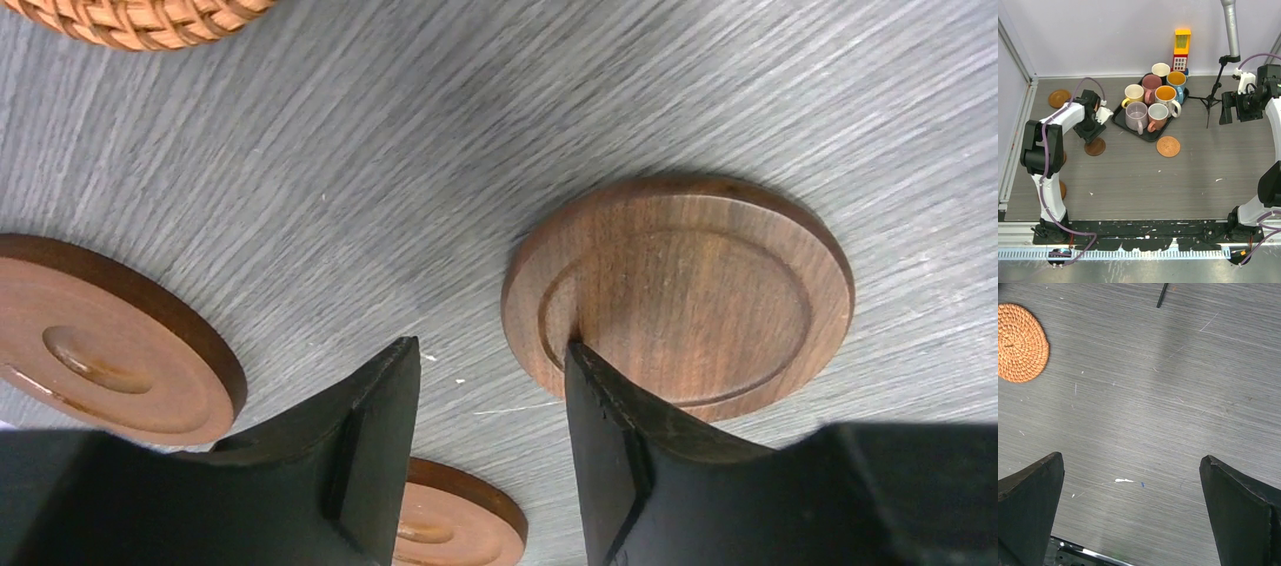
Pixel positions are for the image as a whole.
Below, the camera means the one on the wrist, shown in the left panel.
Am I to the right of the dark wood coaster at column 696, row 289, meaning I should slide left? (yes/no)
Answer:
no
